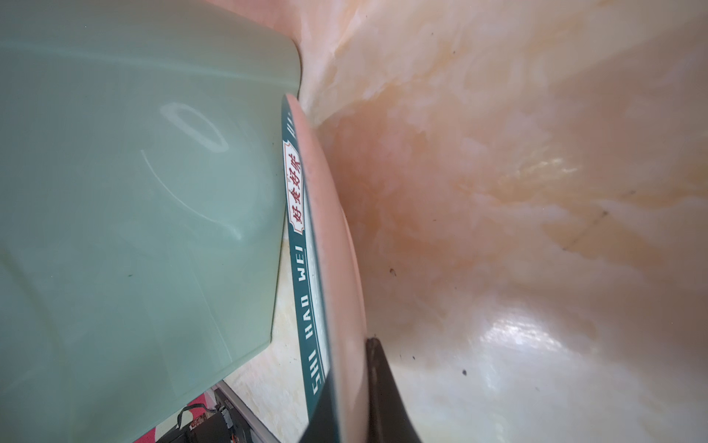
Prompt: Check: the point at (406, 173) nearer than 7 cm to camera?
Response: No.

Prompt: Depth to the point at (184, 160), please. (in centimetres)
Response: 13.6 cm.

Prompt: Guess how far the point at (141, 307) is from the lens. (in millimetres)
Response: 152 mm.

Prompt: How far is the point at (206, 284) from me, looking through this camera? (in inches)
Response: 7.2 in.

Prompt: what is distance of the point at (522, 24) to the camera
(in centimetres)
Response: 8.2 cm.

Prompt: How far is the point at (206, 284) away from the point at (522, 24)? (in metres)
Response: 0.223 m.

